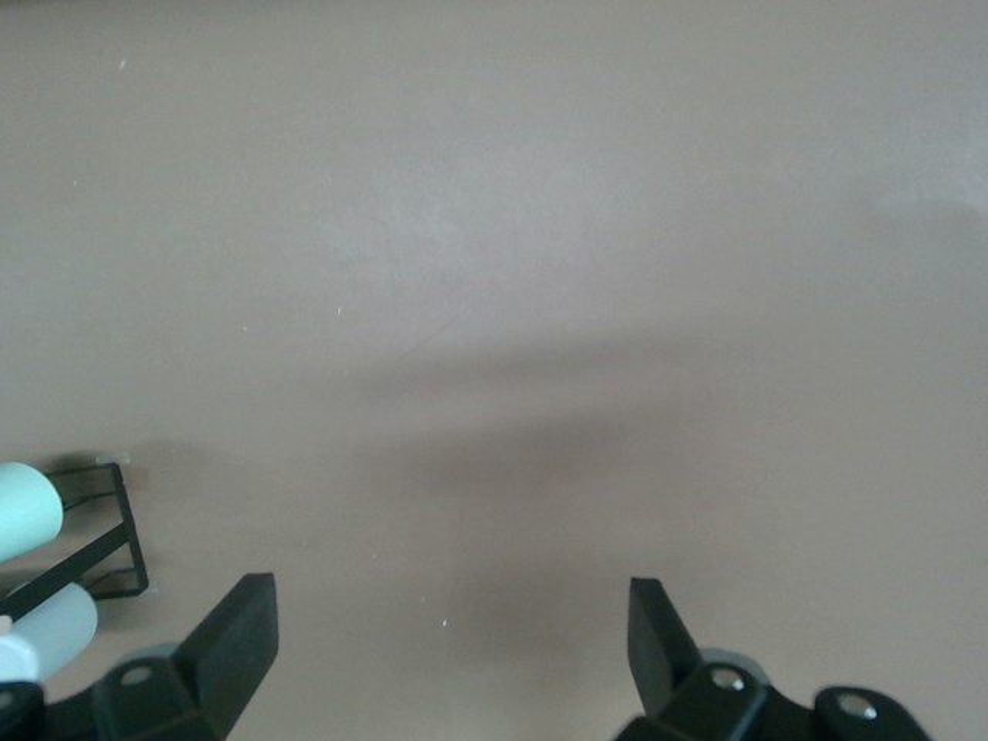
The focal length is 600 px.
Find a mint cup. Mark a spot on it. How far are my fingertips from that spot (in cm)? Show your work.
Where the fingertips would meet: pixel (458, 590), depth: about 16.4 cm
Mint cup: pixel (25, 510), depth: about 45.4 cm
Forward = object depth - fingertip depth = 45.4 - 16.4 = 29.0 cm
Right of the fingertips: about -35.2 cm
Down from the fingertips: about 4.6 cm
Distance = sqrt(forward^2 + right^2 + down^2) = sqrt(29.0^2 + (-35.2)^2 + 4.6^2) = 45.8 cm
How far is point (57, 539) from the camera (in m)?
0.568
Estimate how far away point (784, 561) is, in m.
0.599
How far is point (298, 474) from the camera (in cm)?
56.9
